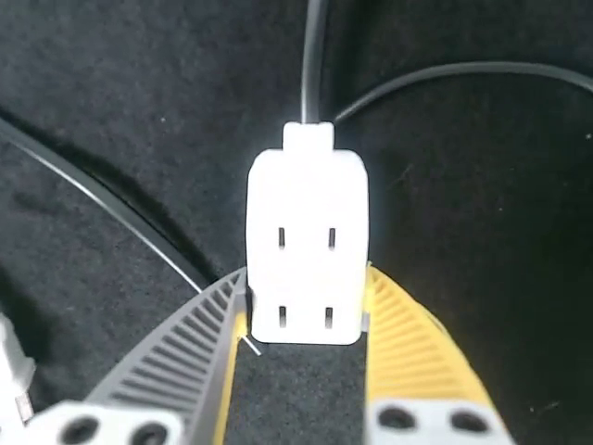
I'm wondering whether the white outlet socket is less wide than 5 cm.
Yes

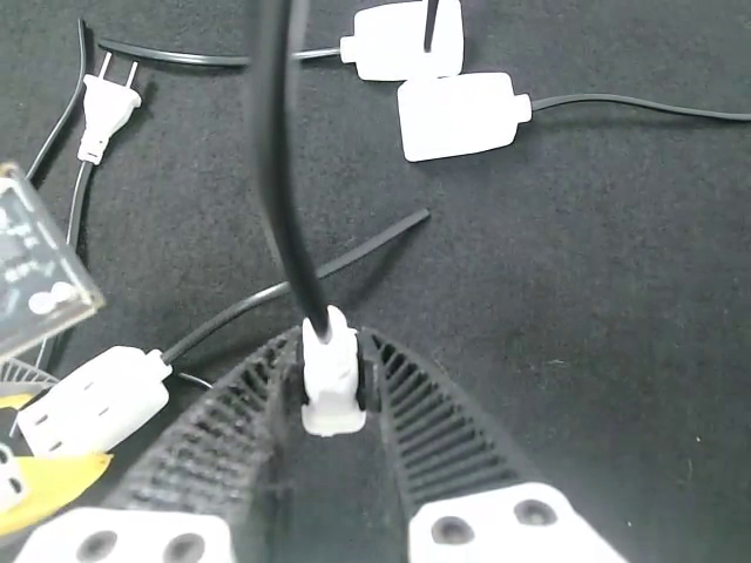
I'm wondering whether the held outlet socket is less wide than 7.3 cm.
Yes

